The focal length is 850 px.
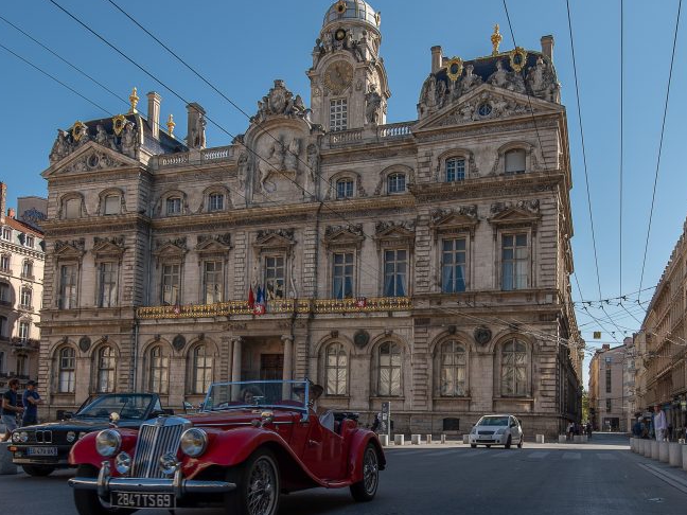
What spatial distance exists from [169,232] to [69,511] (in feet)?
134

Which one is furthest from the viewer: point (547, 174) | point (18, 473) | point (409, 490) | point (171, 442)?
point (547, 174)

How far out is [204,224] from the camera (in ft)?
160

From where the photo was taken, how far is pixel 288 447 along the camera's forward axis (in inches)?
346

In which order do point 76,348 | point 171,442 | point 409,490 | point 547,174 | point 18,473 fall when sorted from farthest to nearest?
point 76,348
point 547,174
point 18,473
point 409,490
point 171,442

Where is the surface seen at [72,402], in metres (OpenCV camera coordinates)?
(-15.72, 8.40, 49.41)

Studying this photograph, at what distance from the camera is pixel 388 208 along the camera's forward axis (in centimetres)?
4428

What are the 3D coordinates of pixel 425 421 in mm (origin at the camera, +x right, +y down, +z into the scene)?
(3997, 7963, 40966)

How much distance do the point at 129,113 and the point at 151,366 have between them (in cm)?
1583

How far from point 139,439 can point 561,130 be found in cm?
3631

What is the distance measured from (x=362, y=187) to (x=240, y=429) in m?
37.4

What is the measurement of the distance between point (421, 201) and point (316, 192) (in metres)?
6.46

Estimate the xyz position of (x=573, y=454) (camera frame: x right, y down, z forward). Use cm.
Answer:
(777, 665, 2838)

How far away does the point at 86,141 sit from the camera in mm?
51615

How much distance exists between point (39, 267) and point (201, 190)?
26.1m

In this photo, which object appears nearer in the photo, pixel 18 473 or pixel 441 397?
pixel 18 473

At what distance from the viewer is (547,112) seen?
40162mm

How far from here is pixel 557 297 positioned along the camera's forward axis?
39.4 m

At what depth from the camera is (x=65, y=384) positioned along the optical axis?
50.1m

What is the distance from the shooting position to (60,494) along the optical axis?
12.0 m

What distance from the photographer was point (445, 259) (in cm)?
4220

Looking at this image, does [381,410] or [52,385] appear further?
[52,385]
